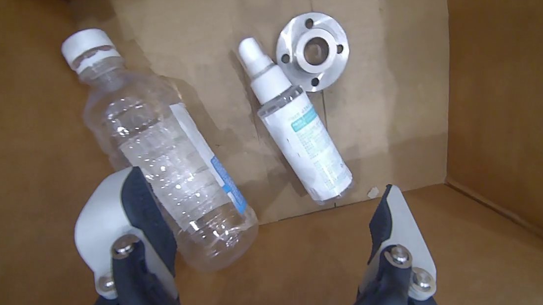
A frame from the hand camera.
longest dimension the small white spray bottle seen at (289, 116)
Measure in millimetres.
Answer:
~136 millimetres.
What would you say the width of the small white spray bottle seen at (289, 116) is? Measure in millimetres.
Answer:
~37 millimetres.
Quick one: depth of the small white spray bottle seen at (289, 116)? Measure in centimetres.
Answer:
~16.7 centimetres.
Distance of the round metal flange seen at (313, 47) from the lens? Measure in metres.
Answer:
~0.174 metres.
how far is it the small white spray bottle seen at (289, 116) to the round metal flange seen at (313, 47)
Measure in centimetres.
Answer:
~5.7 centimetres.
